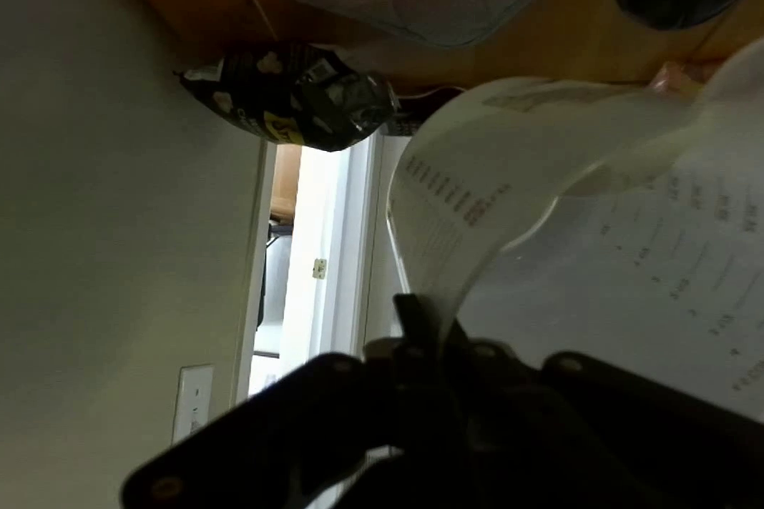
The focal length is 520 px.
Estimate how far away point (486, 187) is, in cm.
13.9
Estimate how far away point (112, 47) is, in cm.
39.5
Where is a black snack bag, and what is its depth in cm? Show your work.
Position in the image: (282, 88)
Edge pixels: (201, 67), (386, 120)
Apparent size = √((386 − 201)² + (120 − 67)²) = 192 px
Actual size ≈ 15.9 cm
Distance = focal length × actual size ÷ apparent size = 520 × 15.9 ÷ 192 = 43.1 cm
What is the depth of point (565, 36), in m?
0.36
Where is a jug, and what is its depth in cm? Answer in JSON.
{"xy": [644, 287], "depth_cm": 19.7}
